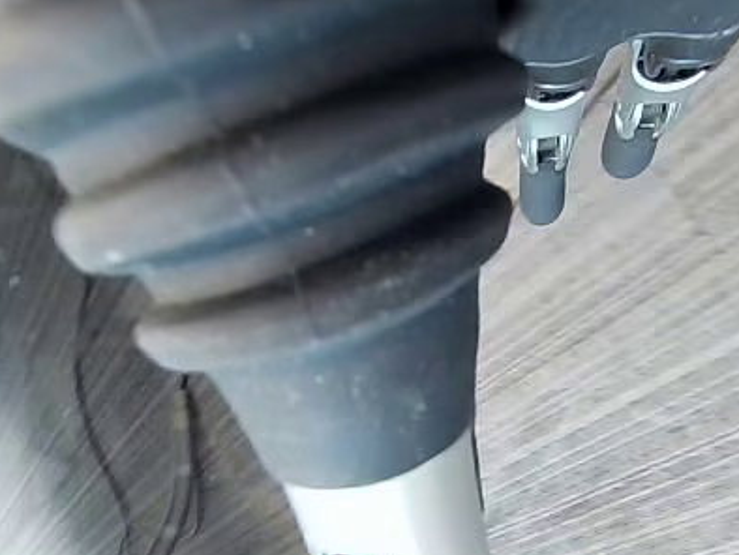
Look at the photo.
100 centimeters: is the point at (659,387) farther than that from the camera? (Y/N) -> N.
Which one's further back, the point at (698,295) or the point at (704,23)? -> point at (698,295)
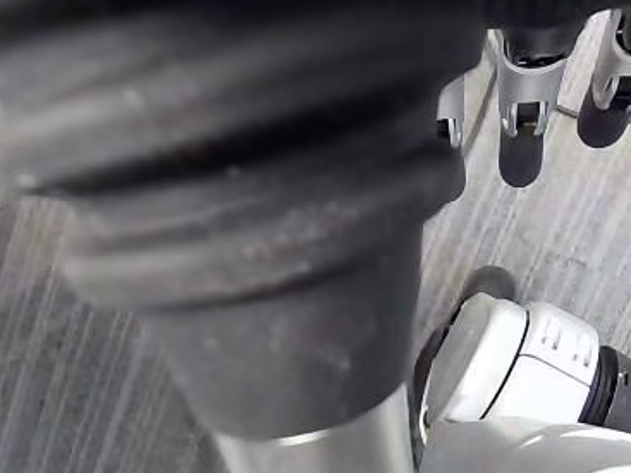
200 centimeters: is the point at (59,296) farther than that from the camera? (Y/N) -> N.
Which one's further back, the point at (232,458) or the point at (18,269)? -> point at (18,269)
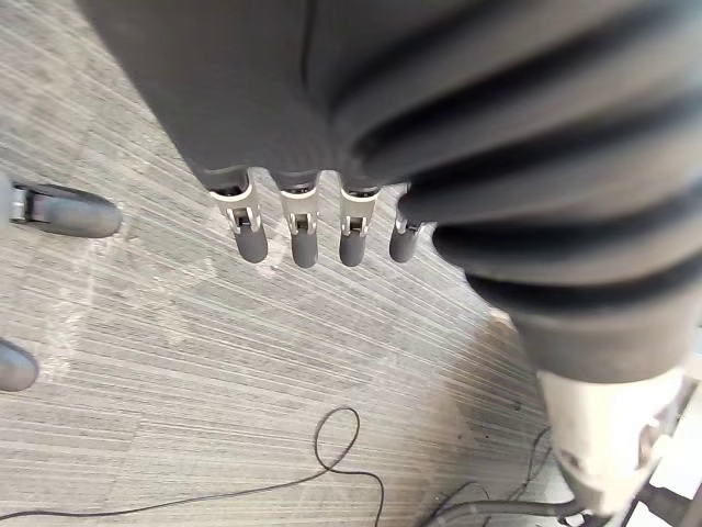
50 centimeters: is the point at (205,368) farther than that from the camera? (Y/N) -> Y.
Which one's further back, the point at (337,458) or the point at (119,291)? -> point at (337,458)
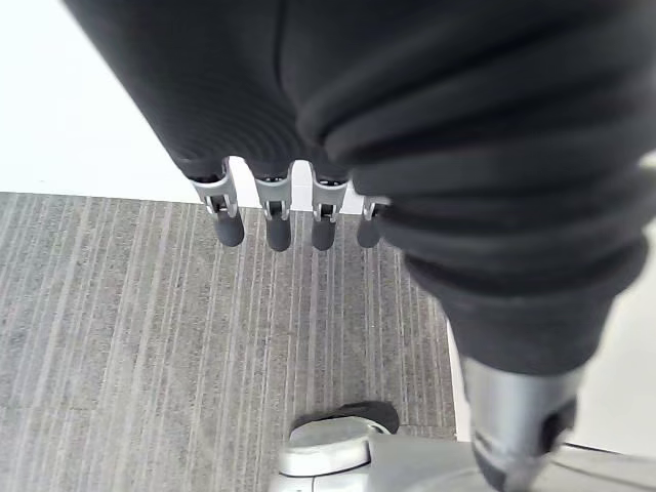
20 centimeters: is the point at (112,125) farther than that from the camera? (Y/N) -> Y.
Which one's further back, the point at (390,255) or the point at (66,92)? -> point at (390,255)
